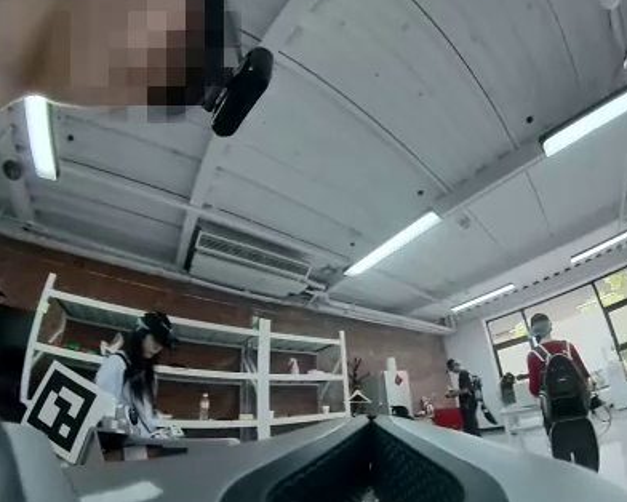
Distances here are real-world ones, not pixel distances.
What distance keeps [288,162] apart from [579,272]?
563.0 cm

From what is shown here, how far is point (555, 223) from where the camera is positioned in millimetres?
2239

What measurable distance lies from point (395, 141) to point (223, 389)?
3.012 m

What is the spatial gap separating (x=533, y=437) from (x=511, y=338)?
2470 millimetres

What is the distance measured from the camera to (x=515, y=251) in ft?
9.342

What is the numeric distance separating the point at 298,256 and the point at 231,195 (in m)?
1.115

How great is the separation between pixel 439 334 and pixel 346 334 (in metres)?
3.078

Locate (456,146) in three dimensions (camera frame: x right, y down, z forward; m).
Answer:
(1.123, -0.925, 1.751)

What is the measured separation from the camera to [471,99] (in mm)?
1421

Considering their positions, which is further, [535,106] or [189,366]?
[189,366]

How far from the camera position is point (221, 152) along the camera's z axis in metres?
1.967

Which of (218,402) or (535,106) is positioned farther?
(218,402)

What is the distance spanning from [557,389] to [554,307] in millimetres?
4428

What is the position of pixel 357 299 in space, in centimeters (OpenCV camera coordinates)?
(78.2, 87.9, 429.4)

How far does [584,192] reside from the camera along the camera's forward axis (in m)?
1.749

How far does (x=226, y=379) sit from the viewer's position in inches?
100.09

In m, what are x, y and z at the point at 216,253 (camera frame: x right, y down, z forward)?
(-1.018, 0.007, 2.601)

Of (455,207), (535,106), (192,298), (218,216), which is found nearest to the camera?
(535,106)

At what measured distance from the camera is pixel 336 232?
2776 mm

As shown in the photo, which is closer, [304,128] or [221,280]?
[304,128]

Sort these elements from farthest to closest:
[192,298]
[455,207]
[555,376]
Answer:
1. [192,298]
2. [455,207]
3. [555,376]

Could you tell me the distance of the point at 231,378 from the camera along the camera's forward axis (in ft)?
6.812

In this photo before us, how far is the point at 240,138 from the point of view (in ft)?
6.126
